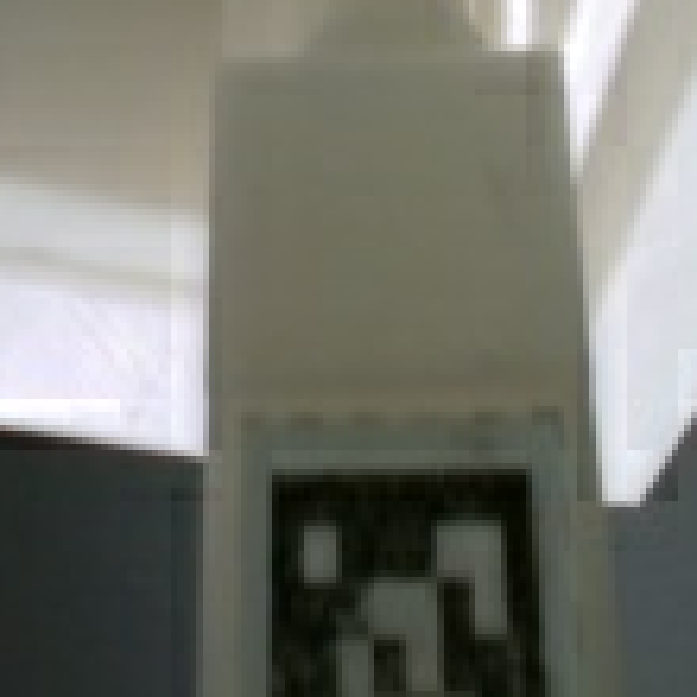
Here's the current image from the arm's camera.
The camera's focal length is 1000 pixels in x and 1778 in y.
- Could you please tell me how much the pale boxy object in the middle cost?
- I'm afraid the photo doesn't show what it cost, so I can't tell.
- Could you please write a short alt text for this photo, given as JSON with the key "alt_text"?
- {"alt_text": "Blurry close-up of a pale, boxy upright object with a square black-and-white marker on its lower part, against a bright white and dark grey background."}
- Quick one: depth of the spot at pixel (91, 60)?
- 4.5 inches
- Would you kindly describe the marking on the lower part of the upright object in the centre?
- It has a black marker with pale blocky shapes inside it, much like a printed coded tag.
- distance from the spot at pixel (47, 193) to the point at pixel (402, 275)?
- 2.0 inches
